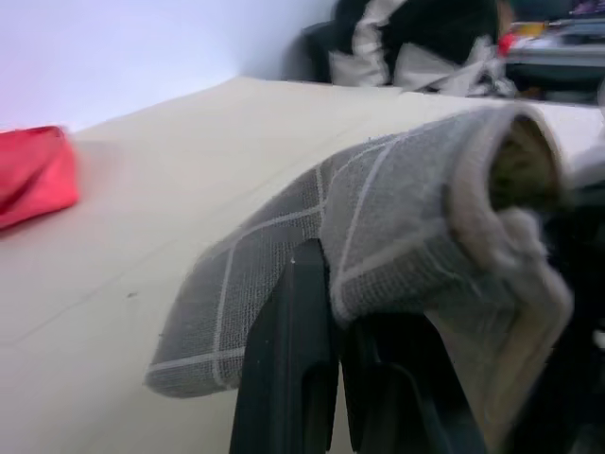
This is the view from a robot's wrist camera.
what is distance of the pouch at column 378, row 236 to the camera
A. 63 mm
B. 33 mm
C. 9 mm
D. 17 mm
A

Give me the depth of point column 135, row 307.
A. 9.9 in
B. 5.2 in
A

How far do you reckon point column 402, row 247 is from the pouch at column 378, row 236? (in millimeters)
5 mm.

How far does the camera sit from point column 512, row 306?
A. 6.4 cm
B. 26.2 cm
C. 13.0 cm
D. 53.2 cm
A

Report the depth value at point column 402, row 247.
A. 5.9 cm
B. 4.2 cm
A

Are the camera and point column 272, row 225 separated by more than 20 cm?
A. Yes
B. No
B

